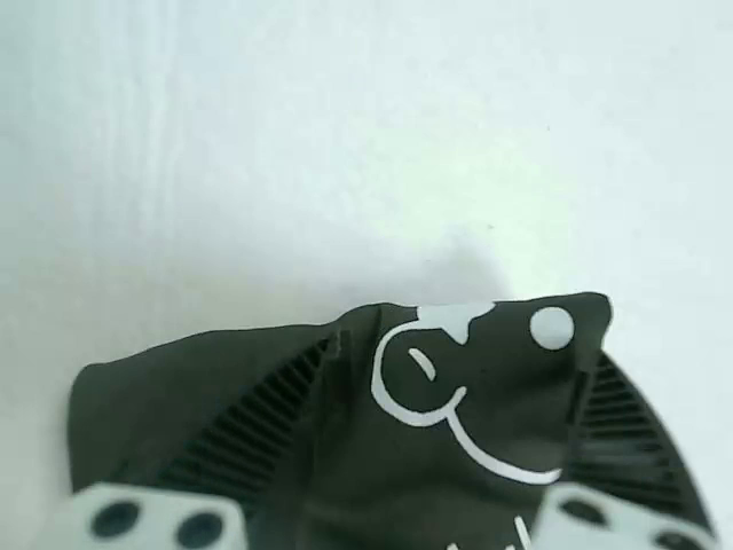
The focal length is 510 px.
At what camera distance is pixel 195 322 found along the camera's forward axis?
155 mm

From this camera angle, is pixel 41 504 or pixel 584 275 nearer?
pixel 41 504

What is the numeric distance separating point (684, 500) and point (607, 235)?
0.389ft

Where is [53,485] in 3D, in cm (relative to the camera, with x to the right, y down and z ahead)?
(-9.0, 5.8, 14.3)

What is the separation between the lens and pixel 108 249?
0.502 feet

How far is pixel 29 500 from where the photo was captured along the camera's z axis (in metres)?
0.14

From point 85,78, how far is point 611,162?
0.17m

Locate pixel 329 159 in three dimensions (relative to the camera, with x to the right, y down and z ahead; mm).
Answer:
(-16, -38, 167)

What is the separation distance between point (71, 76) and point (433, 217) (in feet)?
0.39

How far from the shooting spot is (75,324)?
0.15 meters

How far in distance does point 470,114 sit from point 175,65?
0.10 metres

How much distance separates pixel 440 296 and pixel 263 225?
0.06 metres

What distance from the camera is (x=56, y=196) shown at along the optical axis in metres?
0.15

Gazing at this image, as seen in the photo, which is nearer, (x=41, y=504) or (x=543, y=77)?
(x=41, y=504)

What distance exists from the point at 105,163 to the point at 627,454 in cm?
15.5

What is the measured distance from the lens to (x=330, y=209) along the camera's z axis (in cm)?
16.6

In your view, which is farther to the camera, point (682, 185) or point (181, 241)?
point (682, 185)

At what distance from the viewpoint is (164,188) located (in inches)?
6.21

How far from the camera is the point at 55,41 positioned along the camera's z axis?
0.514 feet

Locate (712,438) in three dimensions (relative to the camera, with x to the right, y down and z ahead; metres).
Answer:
(0.118, 0.057, 0.182)

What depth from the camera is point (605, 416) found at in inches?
3.84
